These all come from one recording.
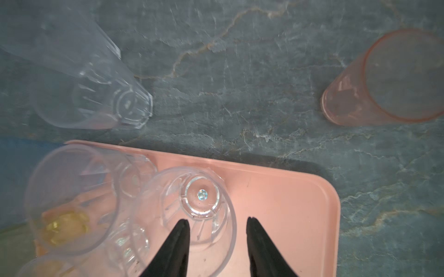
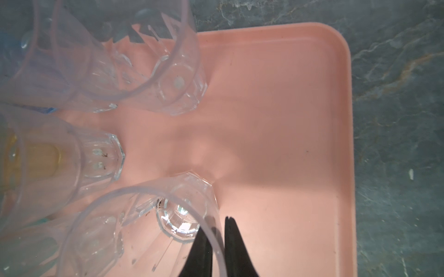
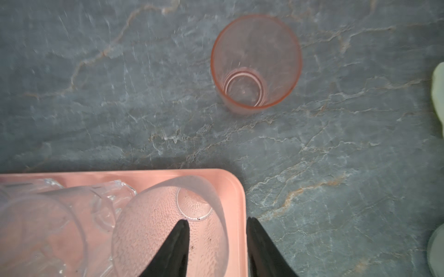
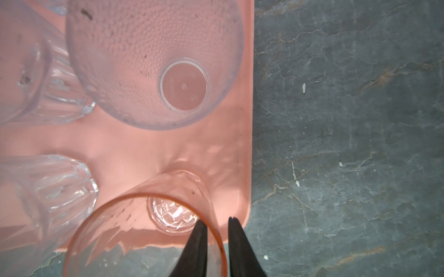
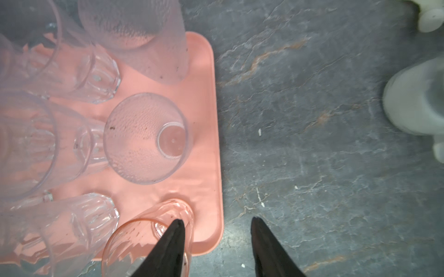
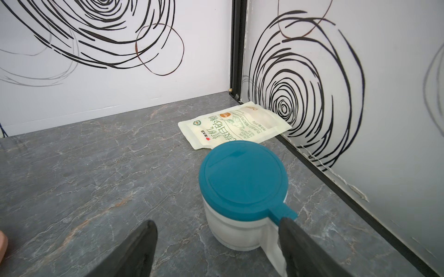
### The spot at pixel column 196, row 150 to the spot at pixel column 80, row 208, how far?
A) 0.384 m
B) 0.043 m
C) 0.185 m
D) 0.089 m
C

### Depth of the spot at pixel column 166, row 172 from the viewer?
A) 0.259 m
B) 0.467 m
A

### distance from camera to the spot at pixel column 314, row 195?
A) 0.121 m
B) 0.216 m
B

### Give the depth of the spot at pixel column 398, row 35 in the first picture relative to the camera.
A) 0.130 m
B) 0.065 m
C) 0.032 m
A

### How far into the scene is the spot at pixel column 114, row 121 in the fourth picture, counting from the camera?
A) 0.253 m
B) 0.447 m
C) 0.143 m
C

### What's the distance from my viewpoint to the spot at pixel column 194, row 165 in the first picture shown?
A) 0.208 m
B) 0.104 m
A

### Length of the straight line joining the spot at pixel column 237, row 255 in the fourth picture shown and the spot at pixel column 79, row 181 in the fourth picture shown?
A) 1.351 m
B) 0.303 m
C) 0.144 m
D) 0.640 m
C

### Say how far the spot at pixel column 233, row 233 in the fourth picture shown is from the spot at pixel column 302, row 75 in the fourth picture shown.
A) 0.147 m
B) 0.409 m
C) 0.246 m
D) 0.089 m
A

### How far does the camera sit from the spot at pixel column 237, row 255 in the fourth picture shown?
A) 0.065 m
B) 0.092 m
A

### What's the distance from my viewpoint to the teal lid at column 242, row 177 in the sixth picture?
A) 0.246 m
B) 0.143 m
B

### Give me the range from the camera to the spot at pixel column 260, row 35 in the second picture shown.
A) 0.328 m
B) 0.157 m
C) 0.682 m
B

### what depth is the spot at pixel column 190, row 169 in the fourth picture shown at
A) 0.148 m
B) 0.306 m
A

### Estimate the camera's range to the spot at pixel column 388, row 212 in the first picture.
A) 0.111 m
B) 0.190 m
B

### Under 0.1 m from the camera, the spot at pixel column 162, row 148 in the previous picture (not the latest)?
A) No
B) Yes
A

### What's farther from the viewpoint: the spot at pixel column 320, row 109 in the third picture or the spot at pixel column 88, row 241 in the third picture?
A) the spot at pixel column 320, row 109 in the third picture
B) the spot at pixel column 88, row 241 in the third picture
A

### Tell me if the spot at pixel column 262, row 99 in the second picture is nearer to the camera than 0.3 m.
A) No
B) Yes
B

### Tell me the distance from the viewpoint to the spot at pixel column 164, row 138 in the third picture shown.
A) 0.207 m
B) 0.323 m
A

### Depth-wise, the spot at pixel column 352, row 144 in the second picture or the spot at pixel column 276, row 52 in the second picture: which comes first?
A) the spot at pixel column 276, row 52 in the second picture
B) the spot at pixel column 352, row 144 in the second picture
B

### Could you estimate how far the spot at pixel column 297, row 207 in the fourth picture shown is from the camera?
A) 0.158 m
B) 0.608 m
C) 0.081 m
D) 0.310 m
A

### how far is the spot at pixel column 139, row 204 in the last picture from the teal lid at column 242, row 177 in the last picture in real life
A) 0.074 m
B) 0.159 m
B

